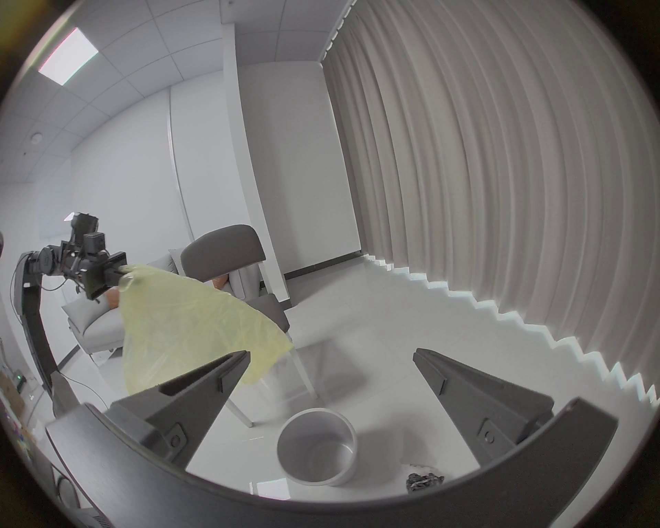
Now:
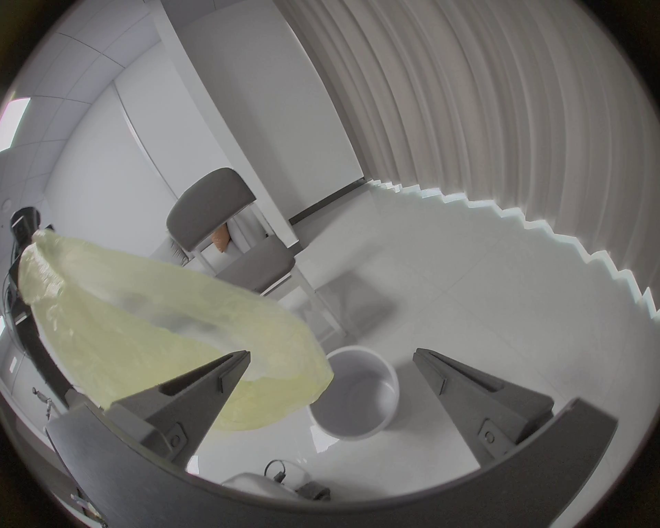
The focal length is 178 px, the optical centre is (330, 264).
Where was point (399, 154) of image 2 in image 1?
[395, 238]
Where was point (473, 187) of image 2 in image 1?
[454, 278]
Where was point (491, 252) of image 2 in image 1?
[461, 340]
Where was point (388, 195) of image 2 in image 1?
[380, 272]
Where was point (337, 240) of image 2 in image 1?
[325, 306]
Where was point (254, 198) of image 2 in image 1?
[264, 258]
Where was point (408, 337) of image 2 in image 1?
[374, 408]
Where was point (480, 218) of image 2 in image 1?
[456, 306]
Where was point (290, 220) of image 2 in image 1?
[285, 274]
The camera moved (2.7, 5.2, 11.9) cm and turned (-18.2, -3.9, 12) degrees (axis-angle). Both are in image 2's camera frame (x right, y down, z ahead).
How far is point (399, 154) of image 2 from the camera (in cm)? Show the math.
Match in image 1: (395, 238)
Lens distortion: too large to triangulate
Depth ~ 130.4 cm
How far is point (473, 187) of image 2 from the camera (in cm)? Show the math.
Match in image 1: (454, 278)
Lens distortion: too large to triangulate
Depth ~ 88.7 cm
